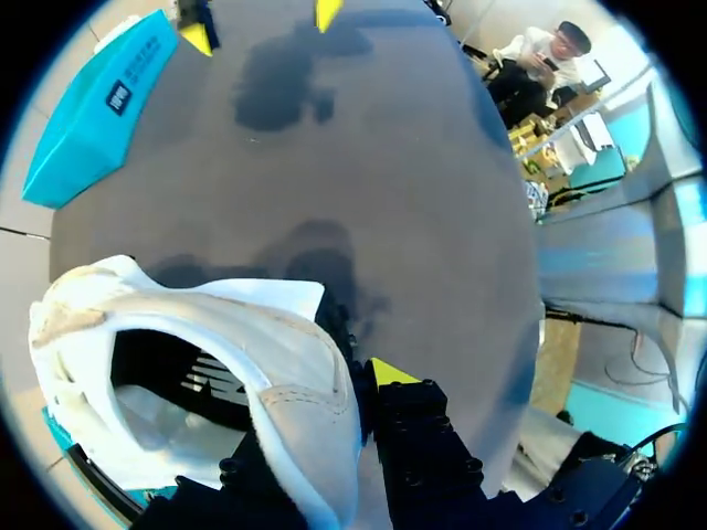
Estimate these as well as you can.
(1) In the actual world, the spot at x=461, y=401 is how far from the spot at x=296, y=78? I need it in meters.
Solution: 0.508 m
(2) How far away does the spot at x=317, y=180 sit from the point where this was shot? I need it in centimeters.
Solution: 24.3 cm
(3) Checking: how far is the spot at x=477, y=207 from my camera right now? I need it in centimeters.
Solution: 27.0 cm
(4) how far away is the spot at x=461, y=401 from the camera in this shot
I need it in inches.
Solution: 10.2 in
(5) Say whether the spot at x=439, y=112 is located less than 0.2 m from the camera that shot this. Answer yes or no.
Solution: no
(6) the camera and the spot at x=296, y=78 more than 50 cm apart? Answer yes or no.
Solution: no
